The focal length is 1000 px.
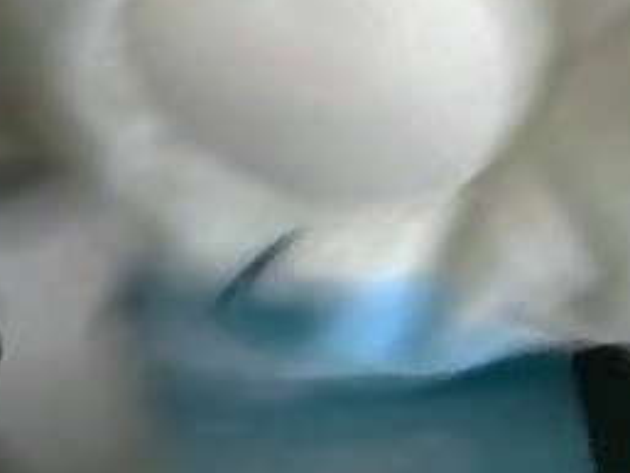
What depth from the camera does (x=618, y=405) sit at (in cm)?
9.5

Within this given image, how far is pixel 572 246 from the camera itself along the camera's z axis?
0.296ft

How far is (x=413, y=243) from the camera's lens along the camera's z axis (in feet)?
0.303

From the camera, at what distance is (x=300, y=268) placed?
0.094 meters

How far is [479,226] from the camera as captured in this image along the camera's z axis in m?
0.091

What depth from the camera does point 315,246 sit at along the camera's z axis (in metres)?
0.093
